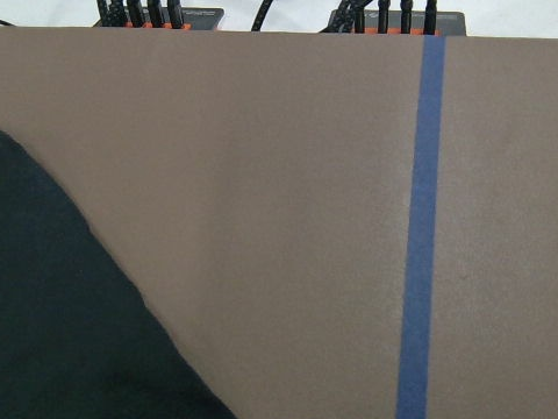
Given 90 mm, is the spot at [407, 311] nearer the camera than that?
Nope
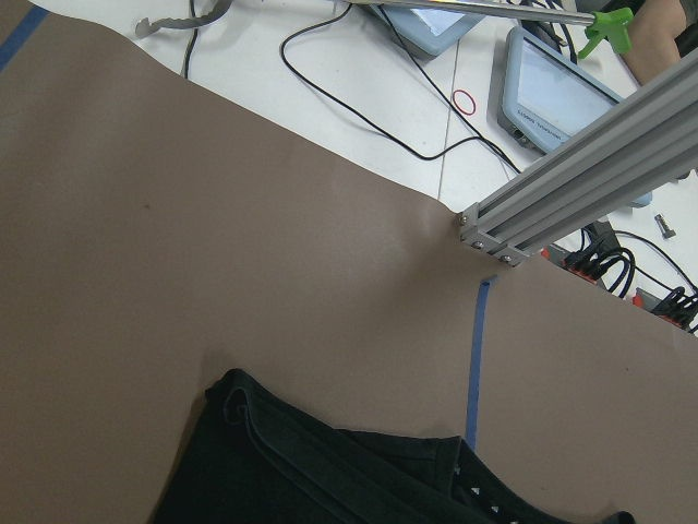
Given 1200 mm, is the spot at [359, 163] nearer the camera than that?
Yep
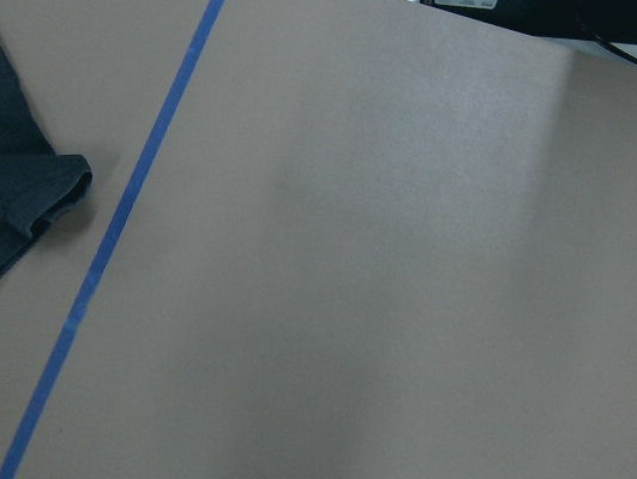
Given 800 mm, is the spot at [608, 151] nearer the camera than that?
Yep
